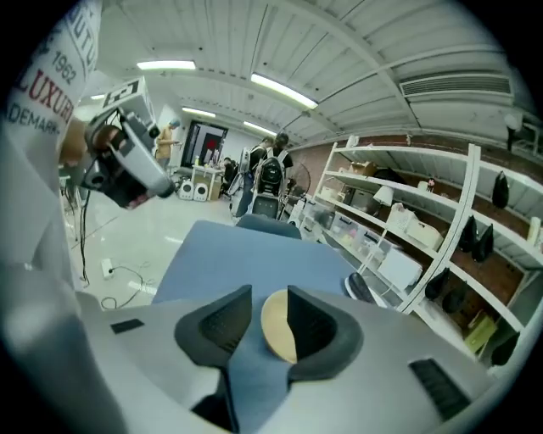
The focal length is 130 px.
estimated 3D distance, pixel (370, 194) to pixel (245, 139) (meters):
5.083
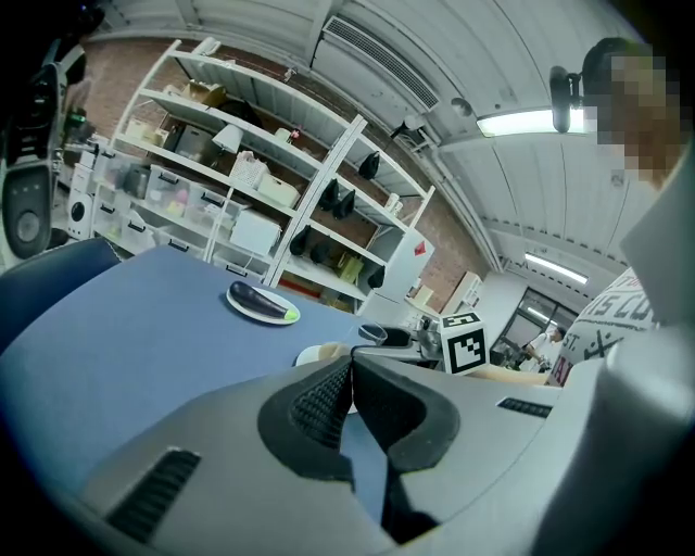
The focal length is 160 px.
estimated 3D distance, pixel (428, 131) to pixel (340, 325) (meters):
2.297
